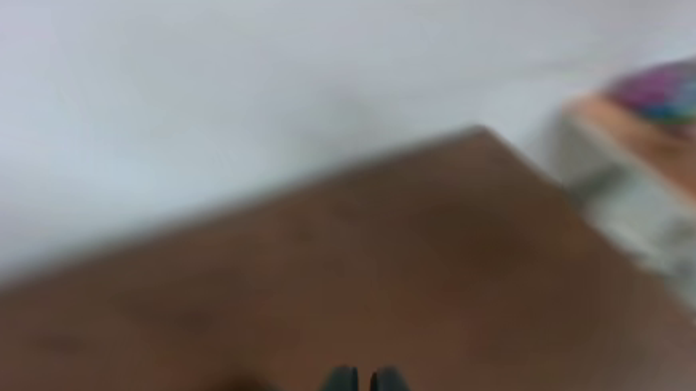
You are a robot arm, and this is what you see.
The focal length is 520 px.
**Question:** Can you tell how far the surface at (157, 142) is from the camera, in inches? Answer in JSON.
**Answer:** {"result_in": 24.8}

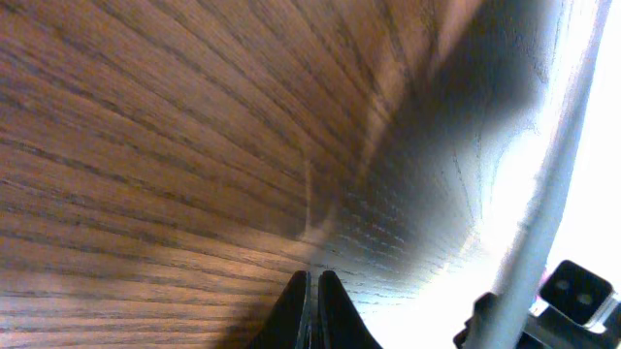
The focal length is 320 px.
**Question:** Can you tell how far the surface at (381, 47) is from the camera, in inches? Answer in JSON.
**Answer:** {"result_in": 3.6}

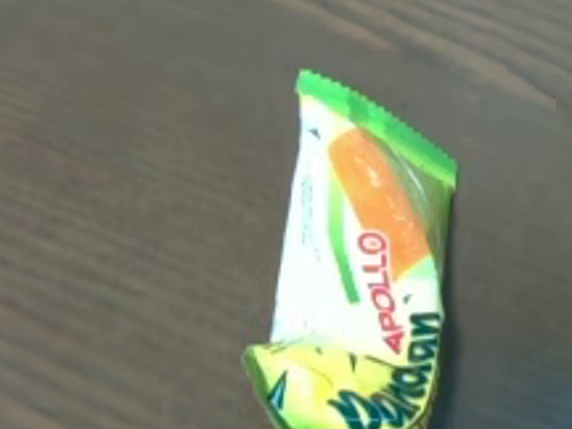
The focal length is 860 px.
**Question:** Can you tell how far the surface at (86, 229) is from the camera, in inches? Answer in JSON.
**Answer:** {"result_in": 10.3}

